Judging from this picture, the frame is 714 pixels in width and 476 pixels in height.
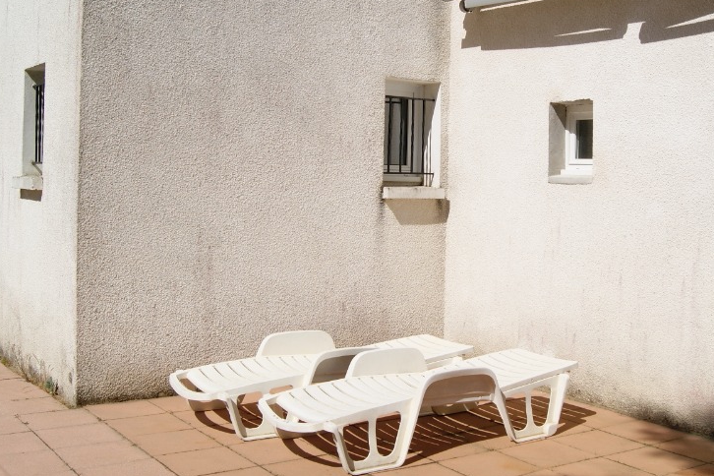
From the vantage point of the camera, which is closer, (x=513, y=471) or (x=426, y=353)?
(x=513, y=471)

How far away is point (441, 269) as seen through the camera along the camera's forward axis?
8.44m

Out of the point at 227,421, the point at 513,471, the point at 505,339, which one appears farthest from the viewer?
the point at 505,339

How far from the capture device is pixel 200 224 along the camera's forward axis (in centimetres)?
722

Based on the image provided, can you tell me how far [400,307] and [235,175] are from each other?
1.97 m

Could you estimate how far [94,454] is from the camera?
580 cm

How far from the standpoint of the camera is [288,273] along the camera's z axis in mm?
7654

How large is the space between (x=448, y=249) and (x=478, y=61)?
5.66 ft

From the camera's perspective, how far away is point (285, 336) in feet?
22.7

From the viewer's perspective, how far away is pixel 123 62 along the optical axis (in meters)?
6.82

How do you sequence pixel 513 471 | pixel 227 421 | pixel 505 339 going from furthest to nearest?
pixel 505 339, pixel 227 421, pixel 513 471

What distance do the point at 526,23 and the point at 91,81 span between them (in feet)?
11.3

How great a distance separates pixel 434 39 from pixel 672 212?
3.04 m

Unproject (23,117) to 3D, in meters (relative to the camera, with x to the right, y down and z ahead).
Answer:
(-2.84, -1.04, 8.07)

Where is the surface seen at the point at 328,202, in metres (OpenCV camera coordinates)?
(-0.23, -0.31, 7.81)

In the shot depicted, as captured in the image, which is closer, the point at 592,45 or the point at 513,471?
the point at 513,471

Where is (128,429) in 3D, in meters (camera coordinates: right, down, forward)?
(-1.51, 1.27, 6.36)

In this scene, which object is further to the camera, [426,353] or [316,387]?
[426,353]

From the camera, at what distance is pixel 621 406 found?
6734 mm

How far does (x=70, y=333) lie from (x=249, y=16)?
2765mm

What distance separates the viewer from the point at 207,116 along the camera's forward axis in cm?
719

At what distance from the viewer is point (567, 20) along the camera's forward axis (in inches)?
277

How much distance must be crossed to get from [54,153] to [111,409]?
196 centimetres
